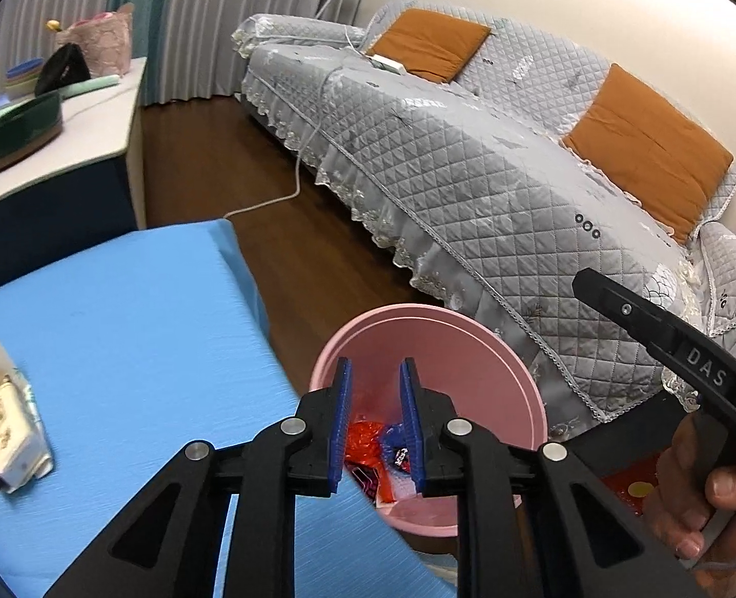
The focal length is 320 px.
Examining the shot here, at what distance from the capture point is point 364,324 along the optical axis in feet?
1.077

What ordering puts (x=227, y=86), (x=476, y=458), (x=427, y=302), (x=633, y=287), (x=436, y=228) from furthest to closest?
(x=227, y=86)
(x=427, y=302)
(x=436, y=228)
(x=633, y=287)
(x=476, y=458)

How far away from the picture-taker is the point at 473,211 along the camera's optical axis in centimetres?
53.1

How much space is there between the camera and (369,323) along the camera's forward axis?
33.2 centimetres

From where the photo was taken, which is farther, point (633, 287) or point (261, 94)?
point (261, 94)

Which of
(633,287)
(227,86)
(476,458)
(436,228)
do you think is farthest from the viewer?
(227,86)

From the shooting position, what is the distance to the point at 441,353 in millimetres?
387

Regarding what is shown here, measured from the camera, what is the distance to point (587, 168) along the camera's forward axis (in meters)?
0.652

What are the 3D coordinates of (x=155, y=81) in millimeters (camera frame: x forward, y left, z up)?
(1230, 1307, 1289)

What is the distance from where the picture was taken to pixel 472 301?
59.7 cm

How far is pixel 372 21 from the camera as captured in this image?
1.282 m

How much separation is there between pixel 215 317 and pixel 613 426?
630 millimetres

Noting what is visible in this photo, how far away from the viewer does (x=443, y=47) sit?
0.973m

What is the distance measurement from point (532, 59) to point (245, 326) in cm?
131.3

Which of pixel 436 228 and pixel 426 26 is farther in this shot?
pixel 426 26

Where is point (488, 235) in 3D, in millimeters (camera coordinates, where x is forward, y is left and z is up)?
(523, -213, 112)

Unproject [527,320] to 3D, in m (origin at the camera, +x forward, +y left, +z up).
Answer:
(0.504, -0.280, -0.039)

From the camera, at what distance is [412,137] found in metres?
0.582

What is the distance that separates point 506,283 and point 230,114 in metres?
1.667

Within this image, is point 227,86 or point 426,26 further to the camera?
point 227,86

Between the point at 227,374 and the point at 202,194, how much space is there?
881 millimetres

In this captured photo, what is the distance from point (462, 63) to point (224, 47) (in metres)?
1.469

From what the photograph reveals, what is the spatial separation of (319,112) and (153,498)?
95.5 cm
